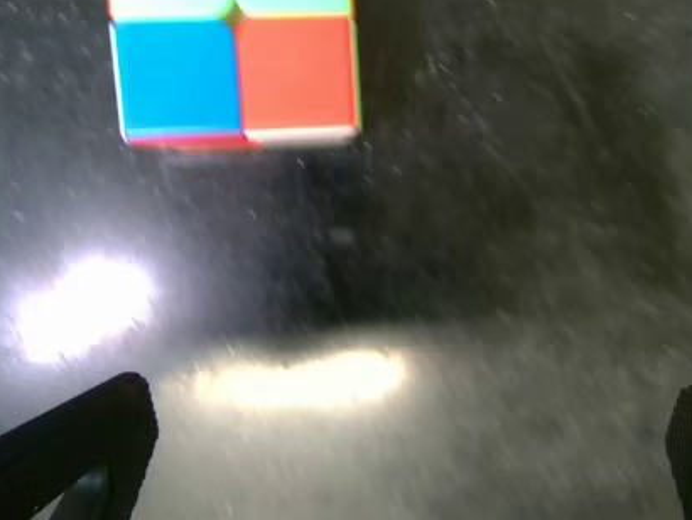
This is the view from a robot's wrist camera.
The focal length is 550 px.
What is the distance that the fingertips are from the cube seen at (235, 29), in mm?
about 83 mm
